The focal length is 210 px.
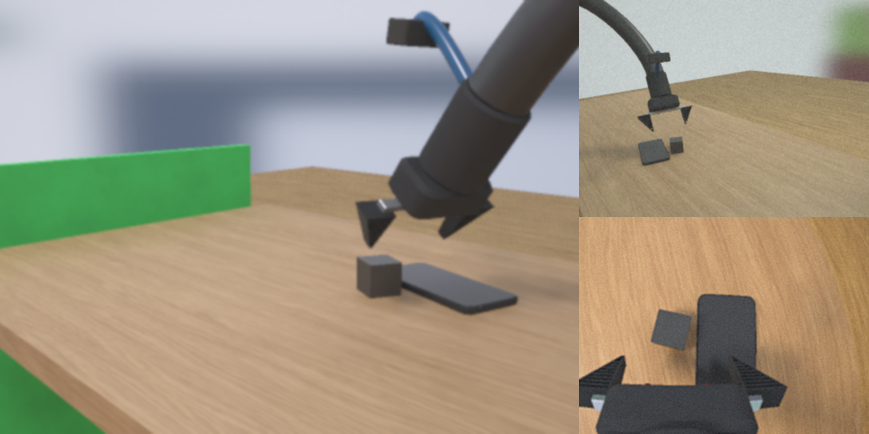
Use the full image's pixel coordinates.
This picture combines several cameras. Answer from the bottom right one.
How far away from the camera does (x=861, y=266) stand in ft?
3.75

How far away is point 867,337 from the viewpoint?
106.2 cm

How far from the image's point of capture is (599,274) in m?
0.22

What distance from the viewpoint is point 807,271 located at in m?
0.28

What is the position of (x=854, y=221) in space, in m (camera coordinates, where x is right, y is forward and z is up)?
(1.001, 1.221, 0.749)

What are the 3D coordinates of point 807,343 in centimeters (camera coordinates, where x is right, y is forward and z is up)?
(11.1, 26.0, -2.2)

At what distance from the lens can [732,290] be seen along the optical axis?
0.25m

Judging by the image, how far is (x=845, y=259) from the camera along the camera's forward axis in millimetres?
1119

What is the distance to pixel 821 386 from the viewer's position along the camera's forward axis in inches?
10.06

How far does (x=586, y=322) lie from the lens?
211 millimetres

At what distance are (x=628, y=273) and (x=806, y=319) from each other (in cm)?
23.6
